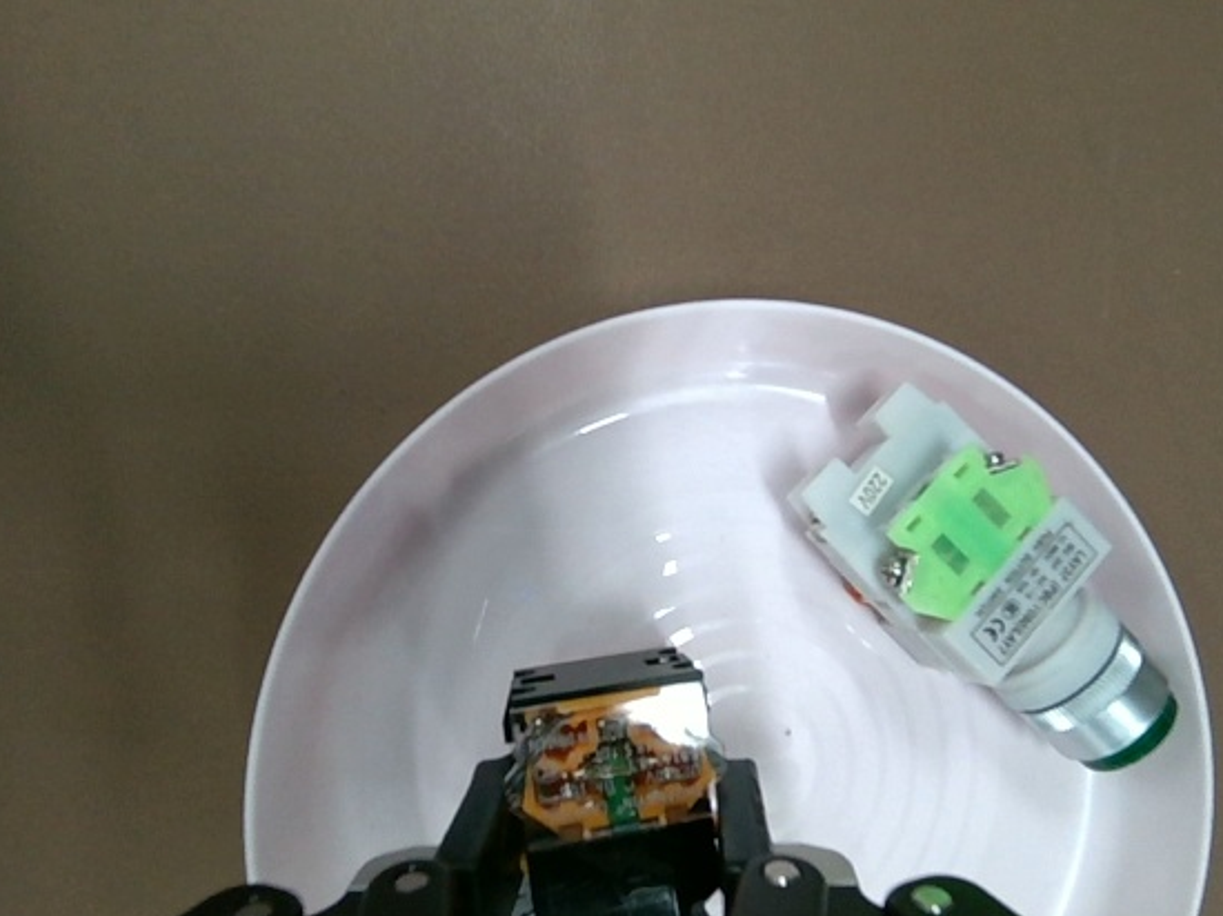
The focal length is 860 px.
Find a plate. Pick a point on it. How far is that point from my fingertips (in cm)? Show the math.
Where the fingertips would meet: pixel (615, 812), depth: about 16.4 cm
Plate: pixel (585, 505), depth: about 17.3 cm
Ahead = object depth - fingertip depth = 17.3 - 16.4 = 0.9 cm
Right of the fingertips: about -0.7 cm
Down from the fingertips: about -5.8 cm
Straight-line distance = sqrt(ahead^2 + right^2 + down^2) = sqrt(0.9^2 + (-0.7)^2 + (-5.8)^2) = 5.9 cm
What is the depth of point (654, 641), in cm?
17.4
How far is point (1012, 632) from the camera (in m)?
0.157
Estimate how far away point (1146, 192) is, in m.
0.200
